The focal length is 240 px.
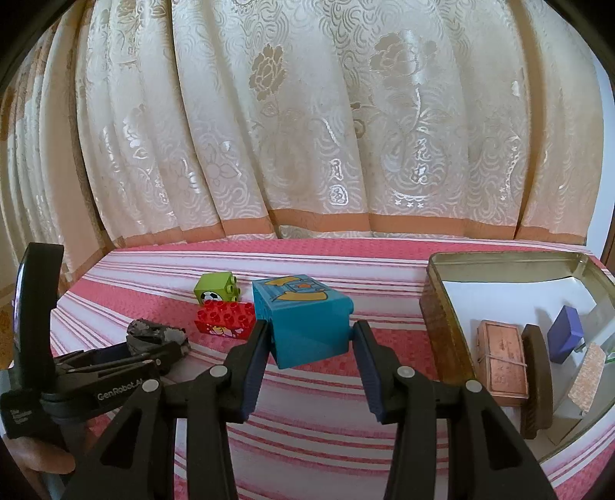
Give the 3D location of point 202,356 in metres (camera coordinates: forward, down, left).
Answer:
(0.193, 0.086, 0.101)

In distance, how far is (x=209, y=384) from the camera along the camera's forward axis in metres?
0.068

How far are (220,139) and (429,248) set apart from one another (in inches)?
13.27

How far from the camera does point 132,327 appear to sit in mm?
179

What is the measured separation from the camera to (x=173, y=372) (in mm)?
177

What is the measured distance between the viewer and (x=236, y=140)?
0.291 m

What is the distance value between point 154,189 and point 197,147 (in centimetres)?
15.4

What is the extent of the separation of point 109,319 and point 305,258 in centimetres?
30.5

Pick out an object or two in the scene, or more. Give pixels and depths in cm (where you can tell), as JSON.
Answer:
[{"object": "dark brown disc", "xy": [538, 385]}, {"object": "copper-coloured bar", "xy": [502, 362], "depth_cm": 12.0}, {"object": "cream curtain", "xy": [308, 135], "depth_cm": 27.9}, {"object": "teal block", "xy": [304, 319], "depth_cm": 10.4}, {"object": "purple block", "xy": [567, 333]}, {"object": "open metal tin", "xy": [438, 308], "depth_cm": 16.3}]

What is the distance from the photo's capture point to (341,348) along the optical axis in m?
0.113

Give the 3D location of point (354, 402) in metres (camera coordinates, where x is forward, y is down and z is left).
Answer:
(0.147, 0.099, -0.032)

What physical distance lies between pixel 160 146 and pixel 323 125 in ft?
0.864

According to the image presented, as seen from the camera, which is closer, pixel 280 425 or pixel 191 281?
pixel 280 425

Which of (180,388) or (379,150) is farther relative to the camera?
(379,150)

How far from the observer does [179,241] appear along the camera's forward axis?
426 millimetres

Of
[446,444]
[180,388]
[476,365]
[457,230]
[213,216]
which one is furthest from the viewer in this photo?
[213,216]

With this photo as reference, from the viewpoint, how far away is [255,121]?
12.24 inches

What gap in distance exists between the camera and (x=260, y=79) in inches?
10.36
